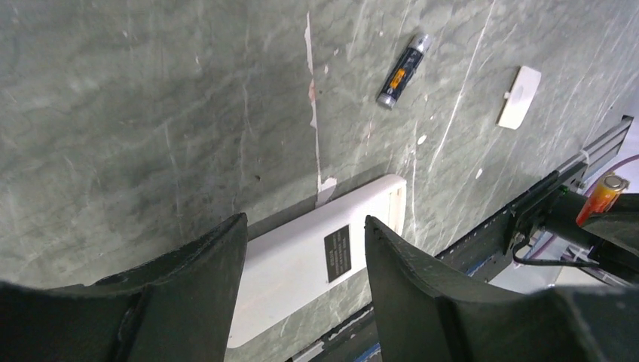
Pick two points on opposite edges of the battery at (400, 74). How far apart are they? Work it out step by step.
True size ≈ 4.3 cm
Edges: (382, 105), (426, 34)
Size in the image = √((426 - 382)² + (105 - 34)²) = 84 px
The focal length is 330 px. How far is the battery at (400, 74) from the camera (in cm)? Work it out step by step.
Depth = focal length × true size / size in the image = 330 × 4.3 / 84 = 16.9 cm
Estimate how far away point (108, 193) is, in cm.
11.7
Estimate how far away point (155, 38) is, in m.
0.106
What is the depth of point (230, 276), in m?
0.119
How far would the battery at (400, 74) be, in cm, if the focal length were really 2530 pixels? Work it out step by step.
Depth = focal length × true size / size in the image = 2530 × 4.3 / 84 = 129.5 cm
